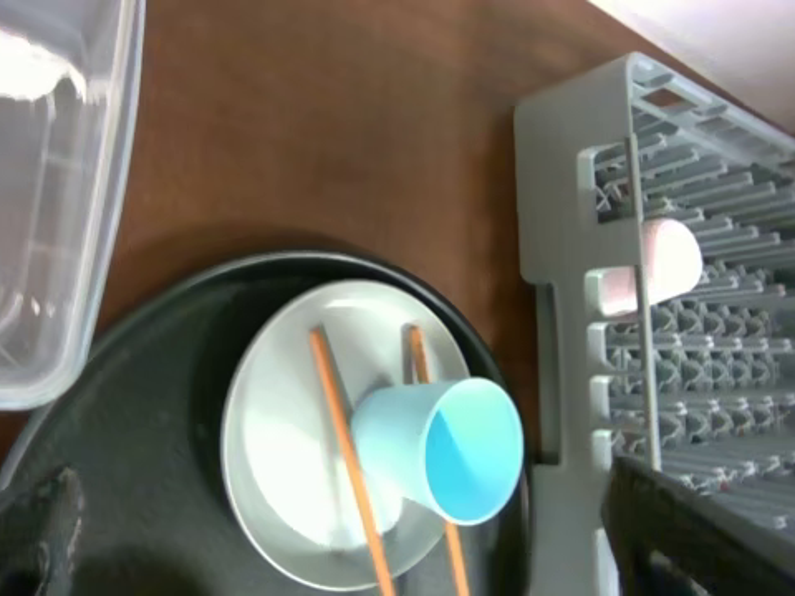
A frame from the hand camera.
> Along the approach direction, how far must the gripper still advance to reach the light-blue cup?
Counting only the direction the gripper points, the light-blue cup is ahead of the jaw tips by 182 mm.
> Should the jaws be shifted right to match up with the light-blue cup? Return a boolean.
true
